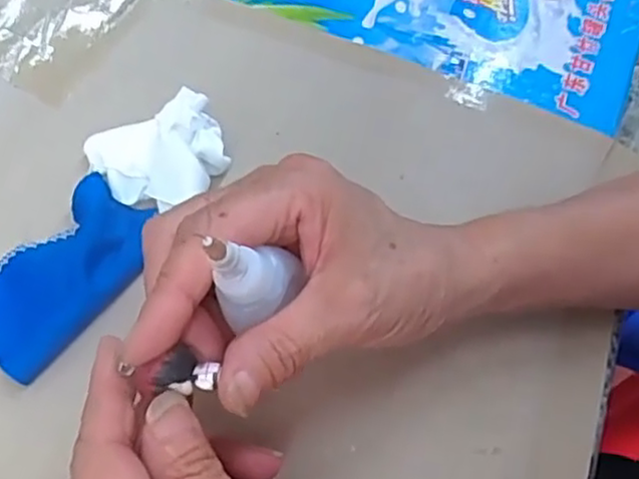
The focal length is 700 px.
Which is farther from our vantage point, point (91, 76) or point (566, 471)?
point (91, 76)

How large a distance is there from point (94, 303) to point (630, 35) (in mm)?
380

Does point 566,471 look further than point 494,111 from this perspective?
No

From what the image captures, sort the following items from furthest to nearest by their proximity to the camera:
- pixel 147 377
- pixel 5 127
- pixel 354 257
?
1. pixel 5 127
2. pixel 354 257
3. pixel 147 377

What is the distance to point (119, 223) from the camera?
0.329 meters

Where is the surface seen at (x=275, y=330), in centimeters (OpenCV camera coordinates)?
(-1.4, 2.9, 22.7)

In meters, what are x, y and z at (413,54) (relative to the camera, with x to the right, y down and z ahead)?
(0.058, -0.114, 0.435)

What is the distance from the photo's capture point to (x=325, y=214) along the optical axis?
0.235m

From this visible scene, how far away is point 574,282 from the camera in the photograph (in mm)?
309

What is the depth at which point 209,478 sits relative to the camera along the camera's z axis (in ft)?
0.665

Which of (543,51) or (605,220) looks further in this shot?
(543,51)

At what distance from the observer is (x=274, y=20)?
43.5 cm

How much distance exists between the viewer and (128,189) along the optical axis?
1.121 ft

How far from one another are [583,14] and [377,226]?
1.006 feet

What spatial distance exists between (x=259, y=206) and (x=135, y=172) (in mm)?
142

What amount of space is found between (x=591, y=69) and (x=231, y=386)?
0.337 m

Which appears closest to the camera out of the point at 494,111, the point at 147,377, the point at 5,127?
the point at 147,377

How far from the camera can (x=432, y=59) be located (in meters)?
0.433

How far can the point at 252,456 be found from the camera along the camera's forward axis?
0.245m

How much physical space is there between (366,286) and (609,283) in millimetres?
138

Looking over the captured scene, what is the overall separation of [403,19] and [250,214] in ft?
0.891

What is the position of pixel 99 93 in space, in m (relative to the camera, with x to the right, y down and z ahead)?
(-0.123, -0.082, 0.387)

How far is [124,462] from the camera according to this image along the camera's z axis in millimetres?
197
